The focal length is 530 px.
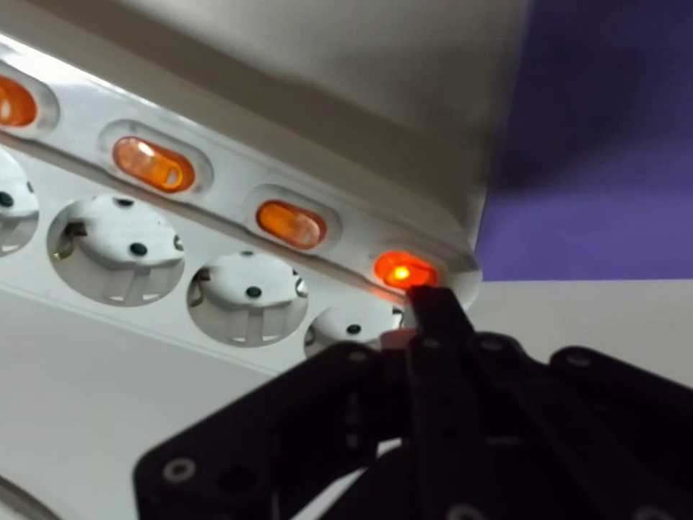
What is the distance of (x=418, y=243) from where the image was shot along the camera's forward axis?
0.162 meters

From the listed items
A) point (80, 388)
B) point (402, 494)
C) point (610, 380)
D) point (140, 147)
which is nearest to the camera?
point (402, 494)

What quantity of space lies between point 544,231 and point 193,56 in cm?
14.3

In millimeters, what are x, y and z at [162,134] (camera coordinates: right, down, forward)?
(-48, -33, 138)

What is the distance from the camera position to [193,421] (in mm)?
254

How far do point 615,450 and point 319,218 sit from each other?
0.314ft

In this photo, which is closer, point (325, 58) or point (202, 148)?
point (202, 148)

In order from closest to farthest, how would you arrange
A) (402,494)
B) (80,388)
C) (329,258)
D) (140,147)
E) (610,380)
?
(402,494) < (610,380) < (140,147) < (329,258) < (80,388)

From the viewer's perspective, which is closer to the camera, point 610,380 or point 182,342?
point 610,380

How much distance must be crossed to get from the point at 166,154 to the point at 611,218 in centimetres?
16.7

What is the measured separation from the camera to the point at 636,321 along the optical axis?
9.59 inches

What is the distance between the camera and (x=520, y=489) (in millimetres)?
85

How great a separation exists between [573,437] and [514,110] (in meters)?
0.124

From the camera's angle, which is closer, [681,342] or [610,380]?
[610,380]

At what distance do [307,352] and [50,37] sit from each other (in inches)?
4.66

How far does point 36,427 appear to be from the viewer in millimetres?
247

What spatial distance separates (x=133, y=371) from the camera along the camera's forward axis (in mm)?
232

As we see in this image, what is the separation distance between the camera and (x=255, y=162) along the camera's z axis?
0.468 feet

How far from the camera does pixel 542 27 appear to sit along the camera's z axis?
0.167m

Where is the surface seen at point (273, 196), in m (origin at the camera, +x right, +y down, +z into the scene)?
(-0.021, -0.018, 0.149)

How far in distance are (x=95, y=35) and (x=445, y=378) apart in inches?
5.50

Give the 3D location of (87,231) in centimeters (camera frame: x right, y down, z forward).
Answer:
(-8.0, -0.9, 16.3)

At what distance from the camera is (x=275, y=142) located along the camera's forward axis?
0.150 meters
